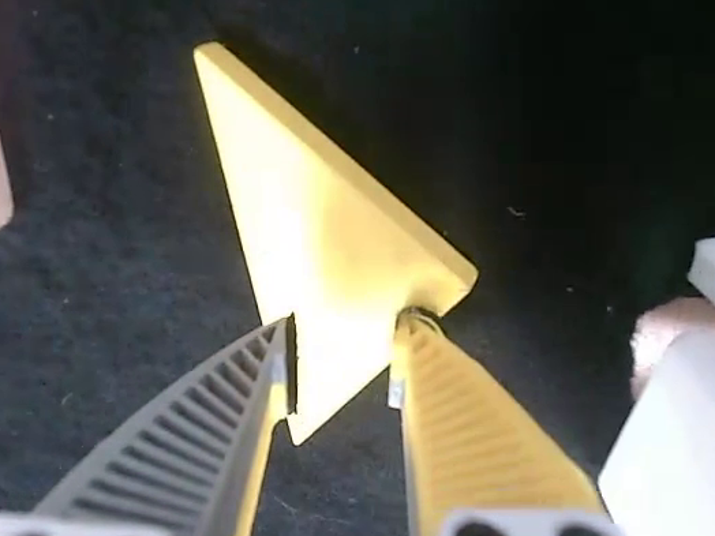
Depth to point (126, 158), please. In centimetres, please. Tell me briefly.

The z-distance from the camera to point (126, 158) is 13.8 centimetres.

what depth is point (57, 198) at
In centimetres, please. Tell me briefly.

Looking through the camera, point (57, 198) is about 14.5 centimetres away.

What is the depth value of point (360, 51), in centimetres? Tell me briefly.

Along the camera's viewing axis, point (360, 51) is 12.3 centimetres out.

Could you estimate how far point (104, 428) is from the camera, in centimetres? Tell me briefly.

Point (104, 428) appears at a camera distance of 17.6 centimetres.

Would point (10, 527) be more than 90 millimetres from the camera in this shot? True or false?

false

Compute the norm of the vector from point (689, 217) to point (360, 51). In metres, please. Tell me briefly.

The distance from point (689, 217) to point (360, 51) is 0.078 metres.

